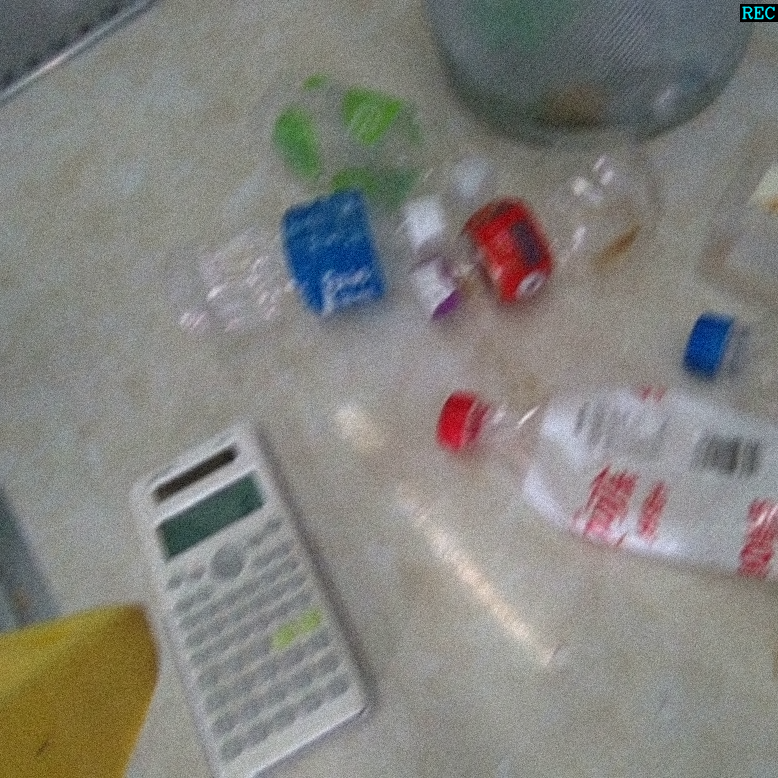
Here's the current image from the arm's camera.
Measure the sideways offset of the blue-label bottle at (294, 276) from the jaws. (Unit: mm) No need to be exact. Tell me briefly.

Looks like 93 mm left.

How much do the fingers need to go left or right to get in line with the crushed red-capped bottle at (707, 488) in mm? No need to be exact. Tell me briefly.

Just about 112 mm right.

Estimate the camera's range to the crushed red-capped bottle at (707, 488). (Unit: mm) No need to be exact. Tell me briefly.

Roughly 291 mm from the viewpoint.

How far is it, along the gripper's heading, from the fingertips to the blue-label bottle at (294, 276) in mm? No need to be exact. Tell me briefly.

275 mm or so.

